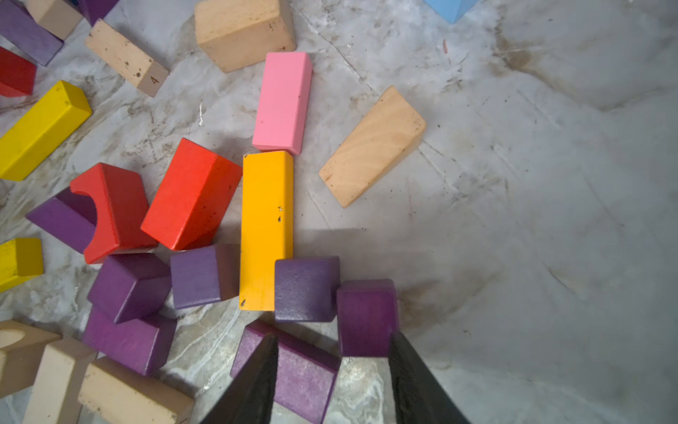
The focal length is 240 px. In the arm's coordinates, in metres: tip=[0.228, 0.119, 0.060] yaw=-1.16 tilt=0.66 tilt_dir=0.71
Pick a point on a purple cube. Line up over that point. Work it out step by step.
Purple cube: at (367, 316)
Where the gripper would land: (345, 329)
Gap right in the picture ~ 0.012 m
Gap up in the picture ~ 0.007 m
Picture right, in the arm's axes = (cos(yaw), sin(yaw)) = (cos(-1.16), sin(-1.16)) = (0.399, -0.917)
Picture up, in the arm's axes = (-sin(yaw), cos(yaw)) = (0.917, 0.399)
Move = gap right * picture right + gap up * picture up = 0.012 * (0.399, -0.917) + 0.007 * (0.917, 0.399) = (0.011, -0.008) m
New position = tip + move = (0.228, 0.119) + (0.011, -0.008) = (0.239, 0.111) m
Length of the move = sqrt(0.011**2 + (-0.008)**2) = 0.014 m
Lined up already (within 0.02 m)? 0.014 < 0.02, so yes
